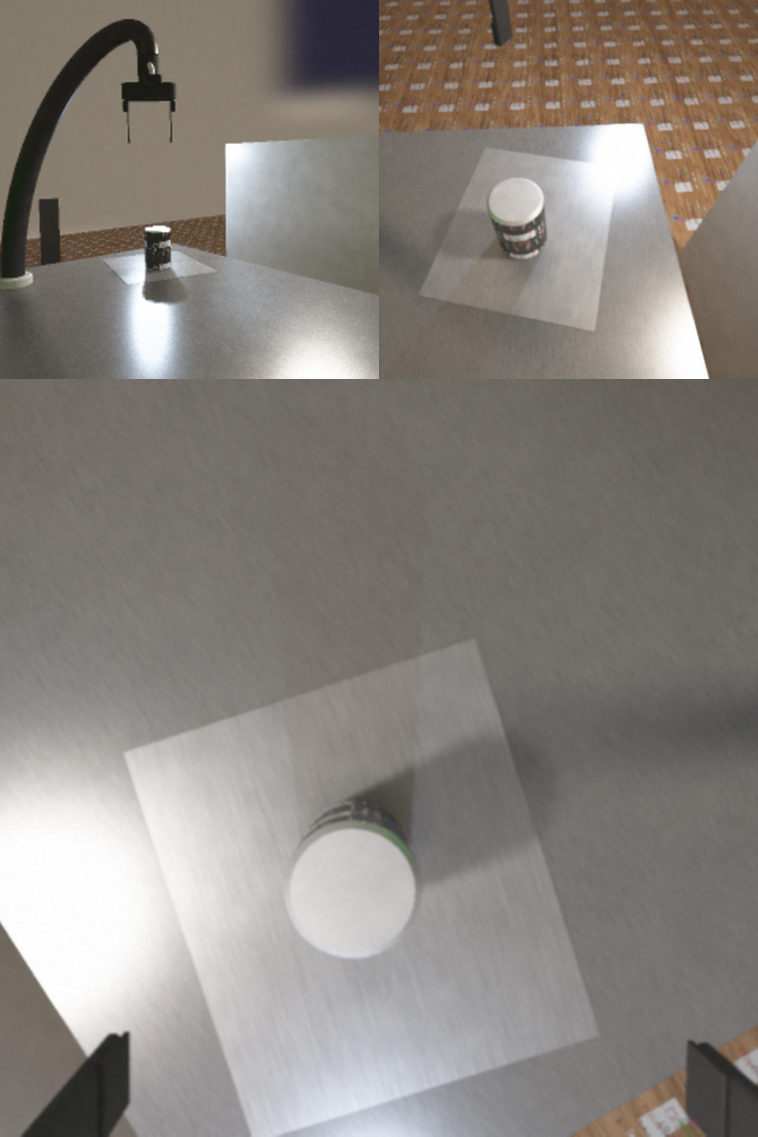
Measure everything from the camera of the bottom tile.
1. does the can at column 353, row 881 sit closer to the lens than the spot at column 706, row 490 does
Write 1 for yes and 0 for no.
1
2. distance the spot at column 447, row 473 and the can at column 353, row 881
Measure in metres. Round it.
0.28 m
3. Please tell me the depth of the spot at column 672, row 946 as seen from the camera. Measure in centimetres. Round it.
50 cm
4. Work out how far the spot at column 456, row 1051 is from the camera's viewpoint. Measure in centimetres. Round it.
50 cm
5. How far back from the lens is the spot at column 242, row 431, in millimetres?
477 mm
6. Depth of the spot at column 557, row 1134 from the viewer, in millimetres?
499 mm
